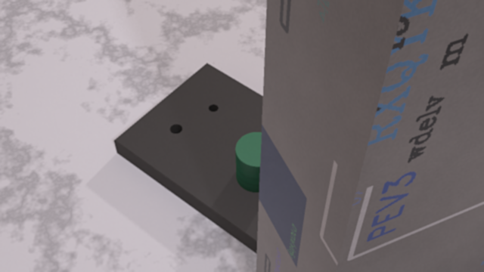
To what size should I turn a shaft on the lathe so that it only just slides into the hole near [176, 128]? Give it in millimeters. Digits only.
7
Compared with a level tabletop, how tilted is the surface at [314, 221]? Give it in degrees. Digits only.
90
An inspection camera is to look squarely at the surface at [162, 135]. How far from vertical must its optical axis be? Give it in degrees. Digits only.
0
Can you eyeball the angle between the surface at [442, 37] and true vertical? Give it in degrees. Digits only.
0
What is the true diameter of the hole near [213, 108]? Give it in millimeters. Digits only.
6
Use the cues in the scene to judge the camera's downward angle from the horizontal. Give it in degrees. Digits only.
51
